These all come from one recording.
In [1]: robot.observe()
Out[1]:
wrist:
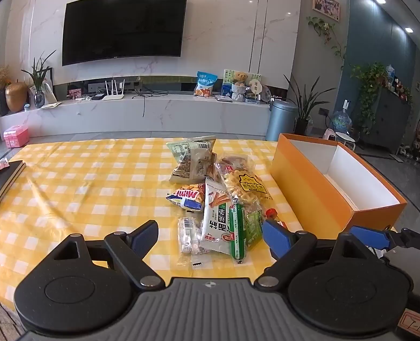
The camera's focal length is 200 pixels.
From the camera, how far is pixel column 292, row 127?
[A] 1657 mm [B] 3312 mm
A
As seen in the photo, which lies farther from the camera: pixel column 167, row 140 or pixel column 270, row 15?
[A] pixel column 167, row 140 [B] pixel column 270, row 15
B
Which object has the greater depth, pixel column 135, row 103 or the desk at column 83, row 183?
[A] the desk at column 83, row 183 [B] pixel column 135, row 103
B
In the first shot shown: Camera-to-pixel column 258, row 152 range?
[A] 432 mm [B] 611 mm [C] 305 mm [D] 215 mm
B
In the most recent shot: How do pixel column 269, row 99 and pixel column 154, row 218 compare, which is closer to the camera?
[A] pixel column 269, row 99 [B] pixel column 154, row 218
B
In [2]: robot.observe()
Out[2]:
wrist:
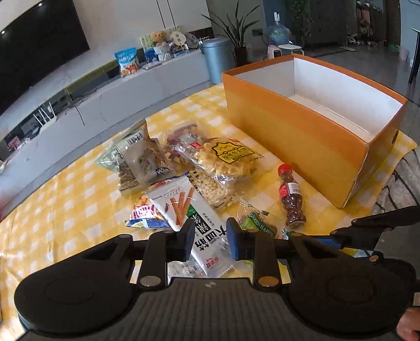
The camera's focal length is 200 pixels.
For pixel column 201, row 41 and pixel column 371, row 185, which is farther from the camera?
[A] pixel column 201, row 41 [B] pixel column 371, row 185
A
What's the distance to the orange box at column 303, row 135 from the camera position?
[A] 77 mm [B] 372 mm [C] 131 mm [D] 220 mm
D
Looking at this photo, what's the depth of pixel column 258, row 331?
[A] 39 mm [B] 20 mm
A
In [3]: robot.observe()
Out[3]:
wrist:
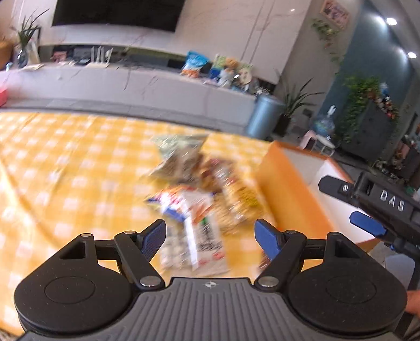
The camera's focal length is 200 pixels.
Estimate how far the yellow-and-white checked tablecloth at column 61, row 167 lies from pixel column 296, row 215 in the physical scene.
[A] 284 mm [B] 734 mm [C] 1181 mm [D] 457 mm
D
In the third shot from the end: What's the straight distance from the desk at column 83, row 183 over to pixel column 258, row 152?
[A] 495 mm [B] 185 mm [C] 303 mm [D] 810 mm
A
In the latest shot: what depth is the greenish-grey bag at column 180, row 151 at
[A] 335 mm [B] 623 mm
A
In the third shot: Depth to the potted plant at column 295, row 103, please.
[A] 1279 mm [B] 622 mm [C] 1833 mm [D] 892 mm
C
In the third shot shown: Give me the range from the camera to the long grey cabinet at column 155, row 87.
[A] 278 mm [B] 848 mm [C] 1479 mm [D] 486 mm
C
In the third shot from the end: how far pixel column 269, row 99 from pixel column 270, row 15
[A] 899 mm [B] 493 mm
A
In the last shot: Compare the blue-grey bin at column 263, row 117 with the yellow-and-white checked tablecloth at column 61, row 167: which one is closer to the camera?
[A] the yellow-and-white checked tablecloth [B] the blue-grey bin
A
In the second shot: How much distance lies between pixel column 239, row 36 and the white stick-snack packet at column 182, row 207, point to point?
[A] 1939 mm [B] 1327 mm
A
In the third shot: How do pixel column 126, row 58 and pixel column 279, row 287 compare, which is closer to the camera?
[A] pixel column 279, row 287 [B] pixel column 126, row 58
A
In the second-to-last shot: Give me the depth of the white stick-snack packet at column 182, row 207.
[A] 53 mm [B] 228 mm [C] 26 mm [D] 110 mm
B
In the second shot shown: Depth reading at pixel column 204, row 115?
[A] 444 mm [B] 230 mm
A
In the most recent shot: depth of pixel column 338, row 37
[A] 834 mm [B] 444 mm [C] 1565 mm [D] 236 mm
C
